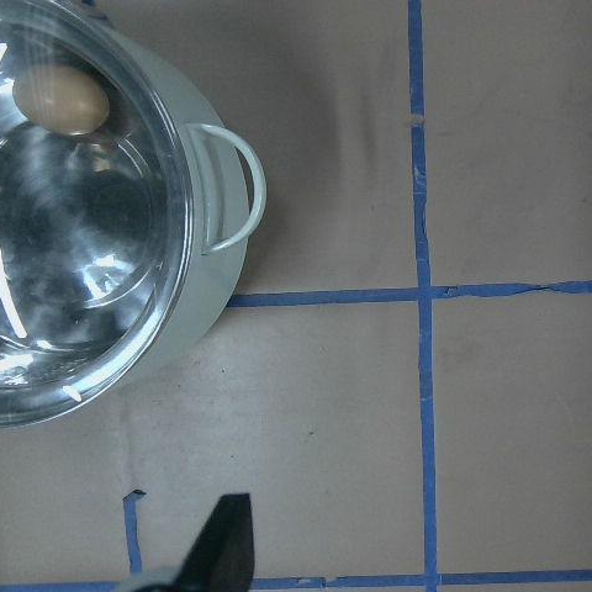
Ignore everything else; how wide is the egg? Write numbers in words. forty-three millimetres
The egg — real length? Write numbers in words. sixty-four millimetres
For the log: distance between the lid at (88, 196) and the egg at (58, 98)? Write numbers in words. sixty-seven millimetres
